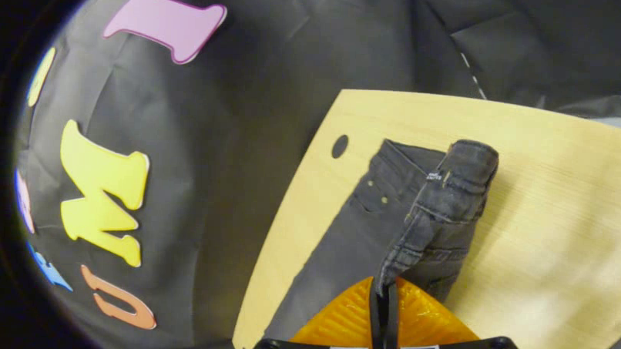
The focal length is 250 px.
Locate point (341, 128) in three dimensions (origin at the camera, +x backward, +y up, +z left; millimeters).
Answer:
(-551, 119, -68)

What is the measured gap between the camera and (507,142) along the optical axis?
7.56 inches

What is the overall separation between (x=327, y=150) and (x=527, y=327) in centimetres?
52.2

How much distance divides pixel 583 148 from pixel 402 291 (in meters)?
0.213

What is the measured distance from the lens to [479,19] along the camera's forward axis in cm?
47.7

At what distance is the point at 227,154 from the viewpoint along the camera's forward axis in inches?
22.48

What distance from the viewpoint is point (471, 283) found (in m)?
0.179

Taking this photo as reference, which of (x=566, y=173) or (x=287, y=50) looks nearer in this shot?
(x=566, y=173)

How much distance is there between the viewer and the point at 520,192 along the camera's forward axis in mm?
166

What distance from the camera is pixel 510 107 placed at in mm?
197

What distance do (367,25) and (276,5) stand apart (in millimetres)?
244

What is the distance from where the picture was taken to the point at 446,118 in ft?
0.925

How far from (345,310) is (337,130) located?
0.505m

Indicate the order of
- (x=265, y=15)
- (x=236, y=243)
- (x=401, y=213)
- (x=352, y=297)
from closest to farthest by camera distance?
(x=352, y=297) → (x=401, y=213) → (x=265, y=15) → (x=236, y=243)

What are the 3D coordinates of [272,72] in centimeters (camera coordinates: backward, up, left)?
(-54.7, 27.2, 10.6)

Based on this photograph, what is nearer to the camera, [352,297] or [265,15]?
[352,297]

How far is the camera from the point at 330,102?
0.645m

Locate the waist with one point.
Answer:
[454, 189]

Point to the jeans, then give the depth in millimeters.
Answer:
(343, 240), 380 millimeters
